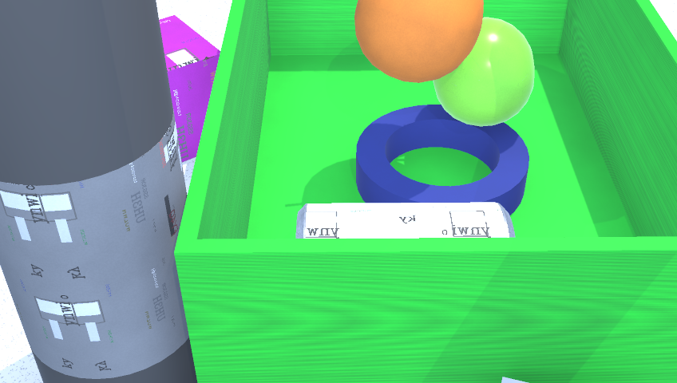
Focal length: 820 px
farther from lens, the spot at pixel 187,331 or the spot at pixel 279,139: the spot at pixel 279,139
which farther the spot at pixel 217,140 or the spot at pixel 129,218: the spot at pixel 217,140
the spot at pixel 645,312 depth estimate: 35.6 cm
the spot at pixel 425,298 depth (from camera): 35.0 cm
the spot at pixel 599,144 z distance from camera: 58.7 cm
